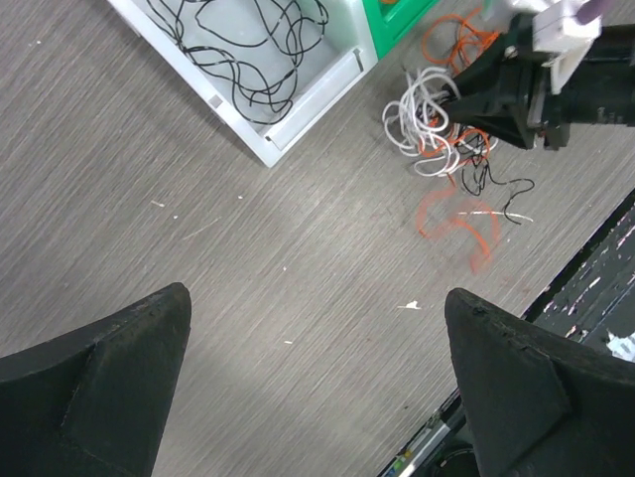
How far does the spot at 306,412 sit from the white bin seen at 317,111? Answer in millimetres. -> 276 mm
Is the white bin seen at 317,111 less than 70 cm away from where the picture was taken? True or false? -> true
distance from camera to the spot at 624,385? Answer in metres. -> 0.061 m
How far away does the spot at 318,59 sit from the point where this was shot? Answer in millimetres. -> 347 mm
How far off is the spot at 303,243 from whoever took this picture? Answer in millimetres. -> 381 mm
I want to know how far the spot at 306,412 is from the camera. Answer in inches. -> 16.1 in
